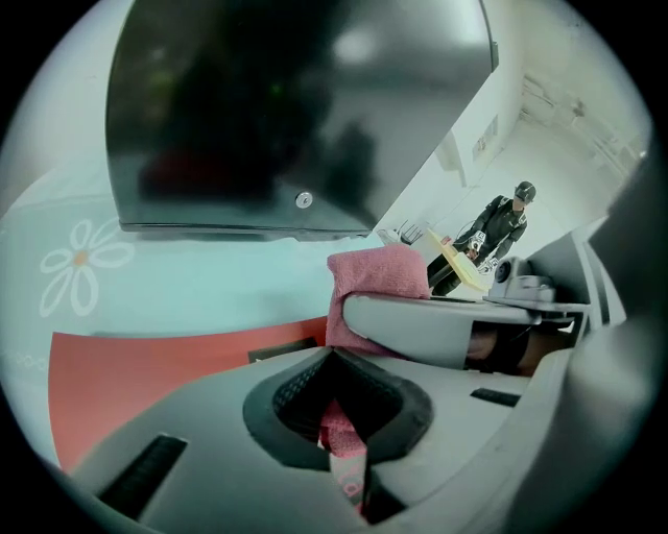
- farther object (pixel (x=325, y=319) | pixel (x=315, y=308)): pixel (x=315, y=308)
- Distance (pixel (x=203, y=236), pixel (x=415, y=221)): 230.6 cm
- pixel (x=425, y=214) distance from lens: 194.0 cm
